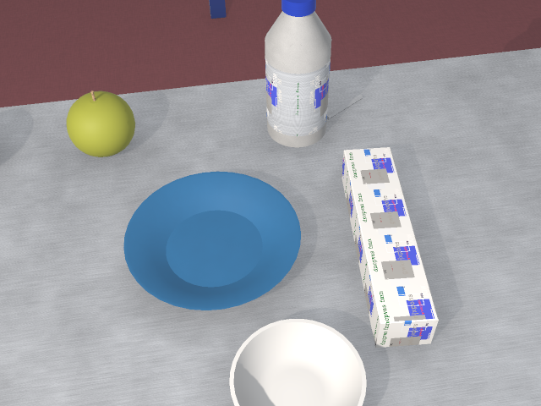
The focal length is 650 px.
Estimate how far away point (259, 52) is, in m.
2.161
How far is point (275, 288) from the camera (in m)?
0.535
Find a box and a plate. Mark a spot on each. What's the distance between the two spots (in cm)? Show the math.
Box: pixel (387, 250), depth ≈ 51.3 cm
Plate: pixel (212, 240), depth ≈ 56.4 cm
Difference in the image plane ≈ 14.3 cm
Depth difference = 56.4 - 51.3 = 5.1 cm
Total distance = sqrt(difference in the image plane^2 + depth difference^2) = sqrt(14.3^2 + 5.1^2) = 15.2 cm
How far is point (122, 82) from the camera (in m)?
2.065
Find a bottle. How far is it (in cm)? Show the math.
Location: (297, 74)
Edges: (265, 73), (329, 73)
Apparent span = 329 - 265 = 64 px
Real span ≈ 5.8 cm
Depth = focal length * real span / apparent span = 650 * 5.8 / 64 = 58.9 cm
